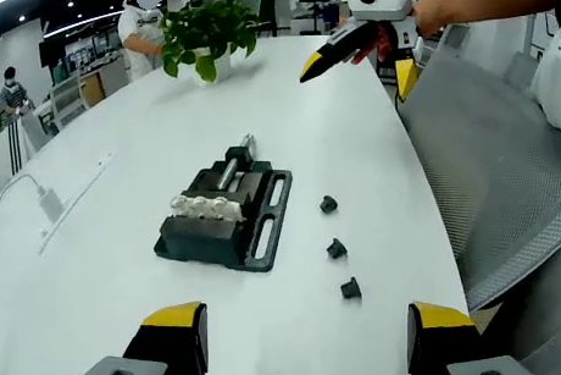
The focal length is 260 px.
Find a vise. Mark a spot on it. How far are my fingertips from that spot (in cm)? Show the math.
Where the fingertips would meet: pixel (310, 316), depth ≈ 11.6 cm
Vise: pixel (203, 236), depth ≈ 21.7 cm
Ahead = object depth − fingertip depth = 21.7 − 11.6 = 10.1 cm
Right of the fingertips ≈ -9.3 cm
Down from the fingertips ≈ -2.3 cm
Total distance = √(ahead² + right² + down²) = √(10.1² + (-9.3)² + (-2.3)²) = 13.9 cm
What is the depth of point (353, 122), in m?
0.468
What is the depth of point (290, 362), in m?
0.170
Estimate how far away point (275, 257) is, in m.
0.248
